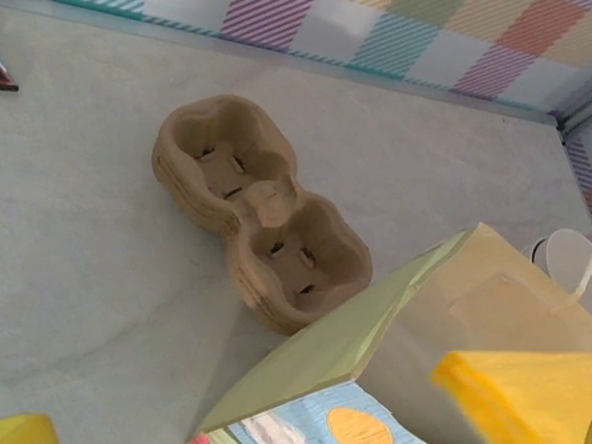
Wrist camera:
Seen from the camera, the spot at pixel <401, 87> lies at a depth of 72.4 cm.
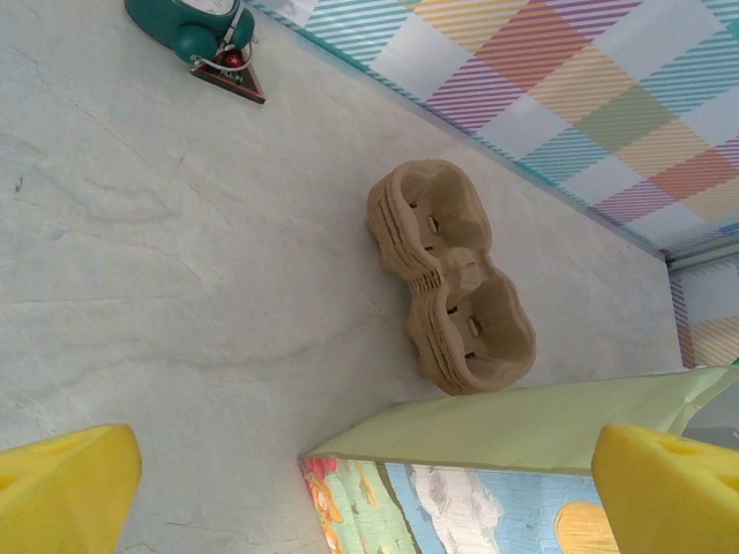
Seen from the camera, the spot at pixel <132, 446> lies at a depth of 9.0 cm.
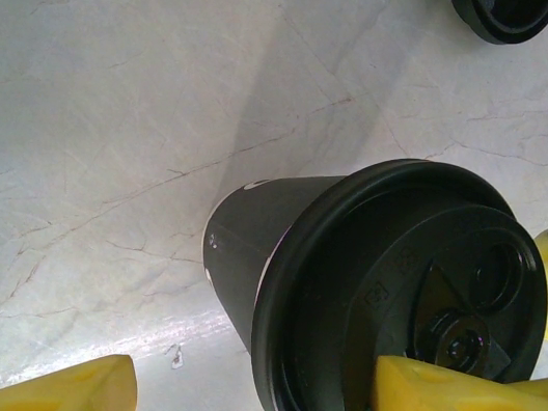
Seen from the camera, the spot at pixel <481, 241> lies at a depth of 10.6 cm.
